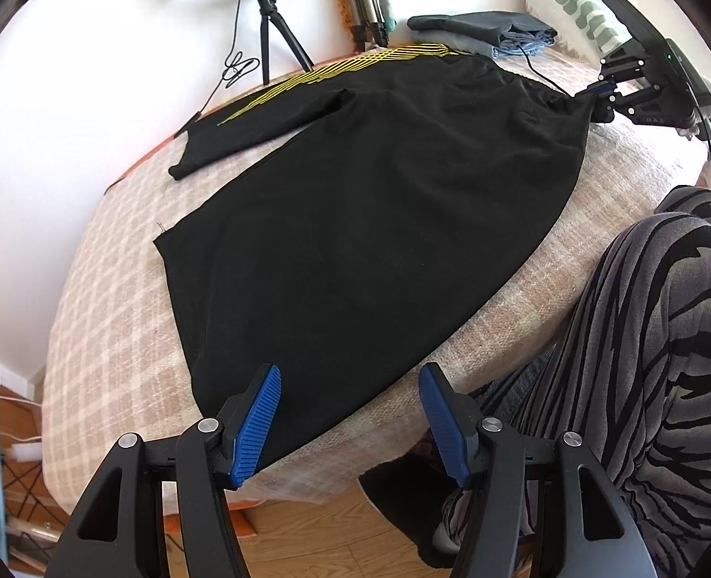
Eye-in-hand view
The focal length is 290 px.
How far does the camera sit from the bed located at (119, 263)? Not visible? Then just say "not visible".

23.1 centimetres

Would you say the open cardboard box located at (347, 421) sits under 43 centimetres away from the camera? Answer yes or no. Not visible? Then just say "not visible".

not visible

